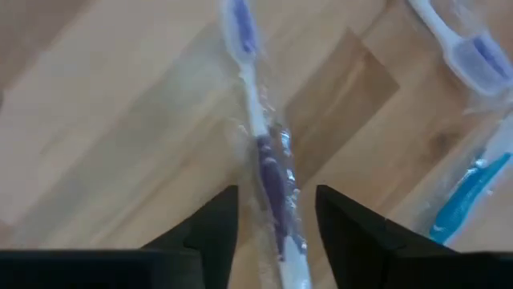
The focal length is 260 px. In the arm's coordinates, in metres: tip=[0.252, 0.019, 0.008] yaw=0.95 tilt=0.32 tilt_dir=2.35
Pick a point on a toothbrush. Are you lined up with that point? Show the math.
Toothbrush: pixel (239, 29)
Where the gripper would land: (276, 184)
Offset right in the picture ≈ -0.019 m
Offset up in the picture ≈ 0.074 m
Picture right, in the arm's axes = (cos(yaw), sin(yaw)) = (cos(0.95), sin(0.95)) = (0.582, 0.813)
Picture up, in the arm's axes = (-sin(yaw), cos(yaw)) = (-0.813, 0.582)
Move = offset right * picture right + offset up * picture up = -0.019 * (0.582, 0.813) + 0.074 * (-0.813, 0.582) = (-0.071, 0.028) m
Target = tip + move = (0.252, 0.019) + (-0.071, 0.028) = (0.181, 0.047) m
Length of the move = sqrt((-0.071)^2 + 0.028^2) = 0.076 m
Lined up (within 0.02 m)? 0.076 >= 0.02, so no
